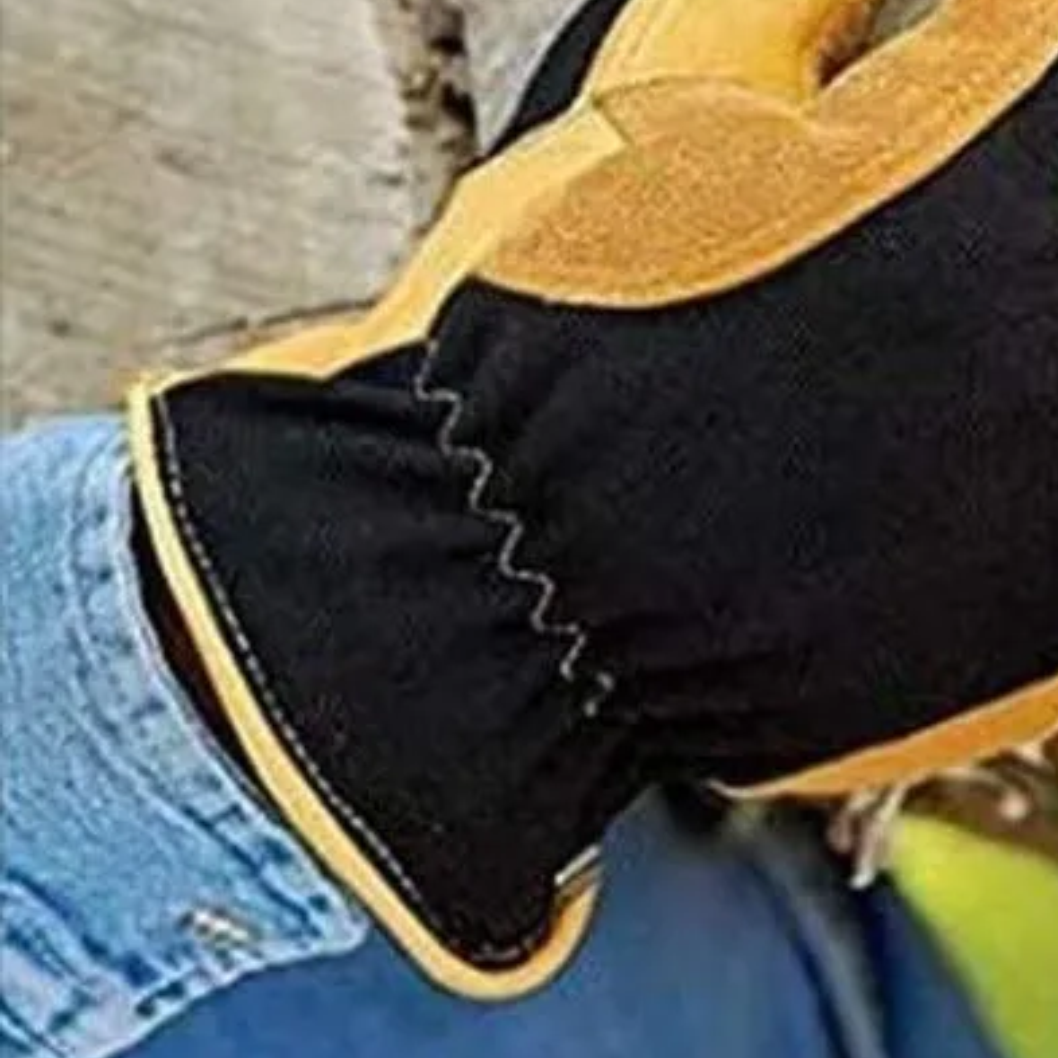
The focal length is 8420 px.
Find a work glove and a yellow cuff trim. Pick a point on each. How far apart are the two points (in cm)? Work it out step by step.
Work glove: at (819, 354), depth ≈ 119.3 cm
Yellow cuff trim: at (300, 779), depth ≈ 119.5 cm
Offset in the image plane ≈ 9.5 cm
Depth offset = 119.5 − 119.3 = 0.2 cm
Distance = √(offset in the image plane² + depth offset²) = √(9.5² + 0.2²) = 9.5 cm
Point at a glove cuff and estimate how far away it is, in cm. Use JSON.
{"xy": [383, 658], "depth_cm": 119.6}
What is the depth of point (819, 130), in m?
1.20
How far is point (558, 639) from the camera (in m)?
1.21
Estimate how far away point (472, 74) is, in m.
1.33
